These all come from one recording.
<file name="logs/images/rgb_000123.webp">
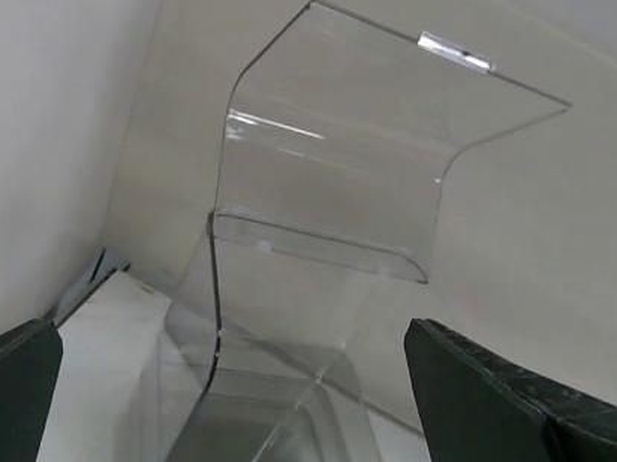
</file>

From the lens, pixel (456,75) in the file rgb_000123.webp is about 484 millimeters away.
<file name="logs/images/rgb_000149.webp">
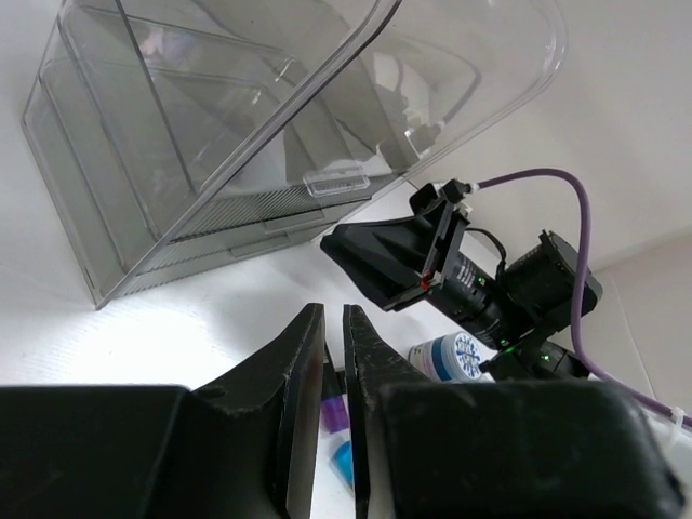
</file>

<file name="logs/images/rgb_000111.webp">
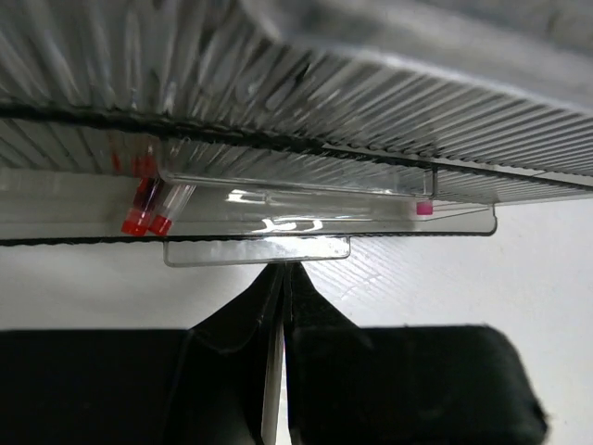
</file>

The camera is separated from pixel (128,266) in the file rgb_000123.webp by 898 millimeters.
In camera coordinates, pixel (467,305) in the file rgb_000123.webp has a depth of 807 millimeters.
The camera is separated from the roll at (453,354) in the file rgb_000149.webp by 480 millimeters.
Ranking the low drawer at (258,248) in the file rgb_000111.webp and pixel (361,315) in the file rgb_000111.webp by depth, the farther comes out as pixel (361,315) in the file rgb_000111.webp.
